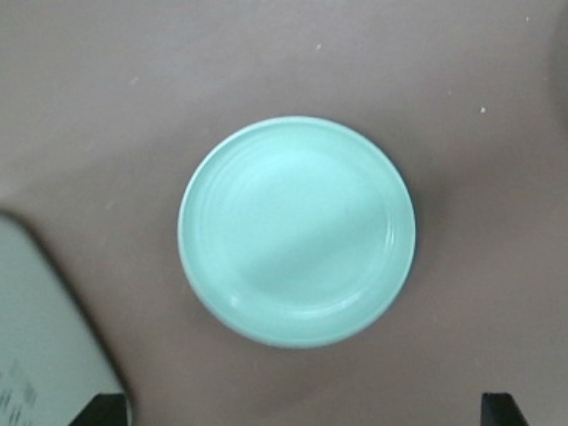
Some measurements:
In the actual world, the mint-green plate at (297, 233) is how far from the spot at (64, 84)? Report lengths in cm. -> 23 centimeters.
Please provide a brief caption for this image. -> A mint-green plate lies on a greyish-brown surface, viewed from above.
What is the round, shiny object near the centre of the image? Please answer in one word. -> Plate
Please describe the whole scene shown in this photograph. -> A round, glossy mint-green plate rests on a plain greyish-brown surface marked by a few small pale specks. Part of a pale grey-green object with a rounded corner and dark markings is visible at the lower left. Two dark gripper tips appear at the bottom edge of the view.
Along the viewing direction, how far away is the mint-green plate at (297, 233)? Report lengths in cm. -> 52 centimeters.
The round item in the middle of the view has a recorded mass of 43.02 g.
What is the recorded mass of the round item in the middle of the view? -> Its recorded mass is 43.02 g.
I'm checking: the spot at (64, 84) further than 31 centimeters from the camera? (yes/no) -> Yes.
